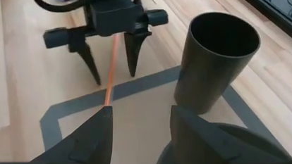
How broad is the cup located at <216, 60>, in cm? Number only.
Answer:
6.9
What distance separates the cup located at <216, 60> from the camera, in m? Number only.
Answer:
0.233
